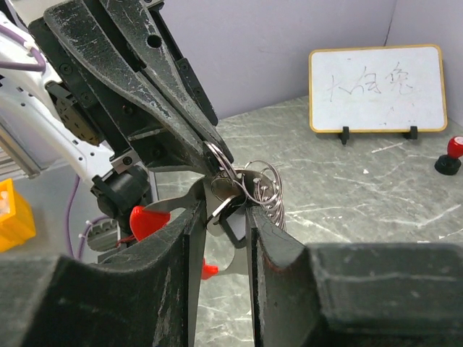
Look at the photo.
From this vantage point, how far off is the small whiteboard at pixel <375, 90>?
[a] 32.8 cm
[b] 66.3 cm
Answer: [b] 66.3 cm
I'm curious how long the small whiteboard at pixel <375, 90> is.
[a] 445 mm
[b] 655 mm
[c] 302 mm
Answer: [c] 302 mm
